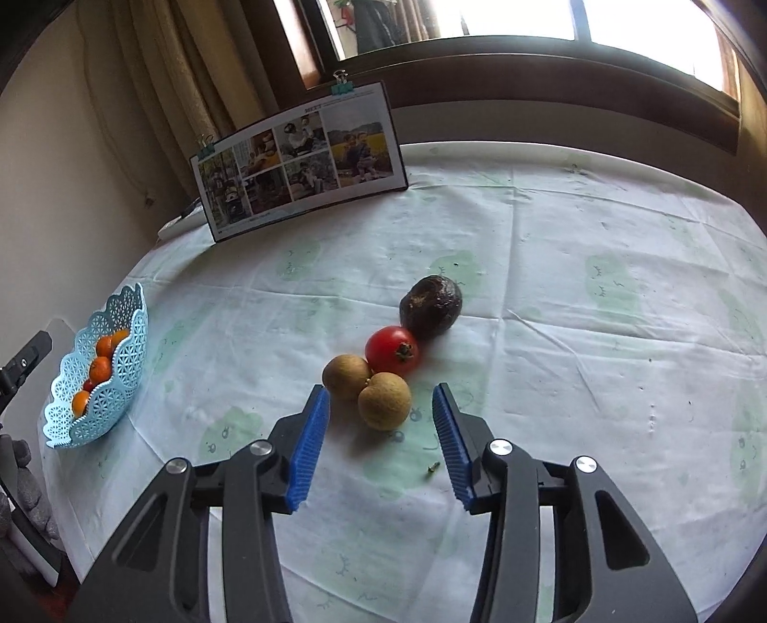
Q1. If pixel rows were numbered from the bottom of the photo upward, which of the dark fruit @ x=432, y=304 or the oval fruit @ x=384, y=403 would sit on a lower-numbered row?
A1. the oval fruit

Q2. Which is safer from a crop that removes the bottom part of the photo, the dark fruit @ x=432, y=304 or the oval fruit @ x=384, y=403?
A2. the dark fruit

